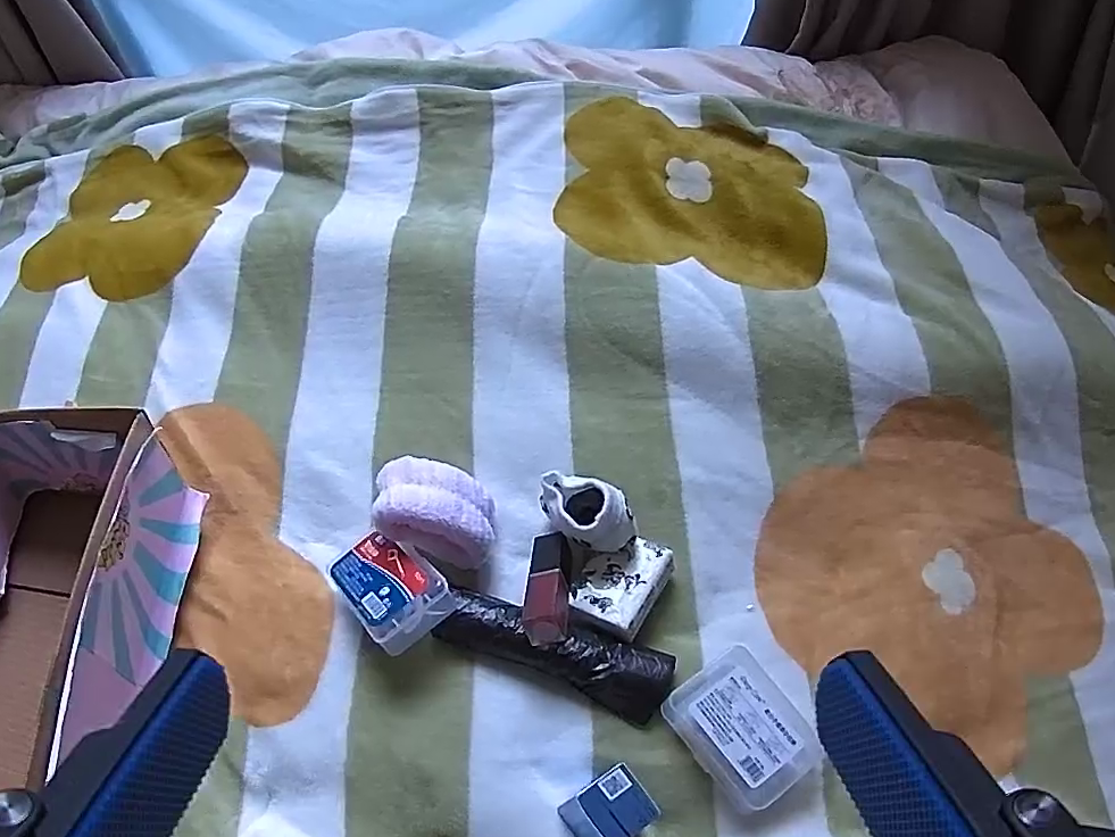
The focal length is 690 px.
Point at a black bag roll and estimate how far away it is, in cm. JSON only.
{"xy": [629, 680], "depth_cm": 38.2}
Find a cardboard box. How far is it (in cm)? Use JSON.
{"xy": [48, 557], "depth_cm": 43.3}
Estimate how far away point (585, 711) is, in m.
0.39
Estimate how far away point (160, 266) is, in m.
0.56
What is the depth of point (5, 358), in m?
0.52
